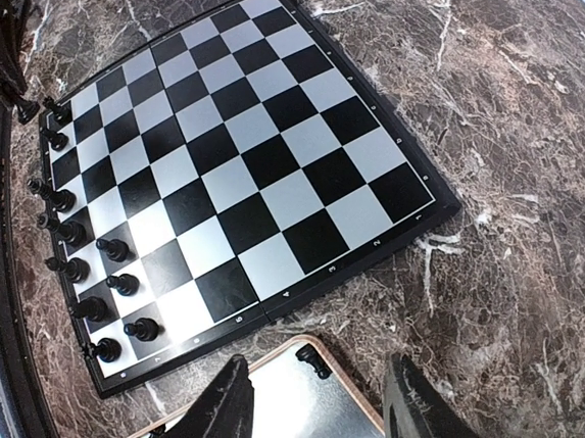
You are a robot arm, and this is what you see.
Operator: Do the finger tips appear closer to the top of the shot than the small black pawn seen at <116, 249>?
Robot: nope
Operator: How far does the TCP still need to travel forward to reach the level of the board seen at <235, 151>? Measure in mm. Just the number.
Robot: 167
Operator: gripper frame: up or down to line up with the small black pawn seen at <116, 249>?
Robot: down
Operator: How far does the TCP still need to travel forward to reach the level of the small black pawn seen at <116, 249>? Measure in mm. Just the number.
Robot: 113
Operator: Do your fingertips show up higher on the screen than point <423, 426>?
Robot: yep
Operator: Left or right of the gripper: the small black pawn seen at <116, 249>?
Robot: left
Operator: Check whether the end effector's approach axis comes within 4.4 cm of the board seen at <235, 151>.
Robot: nope
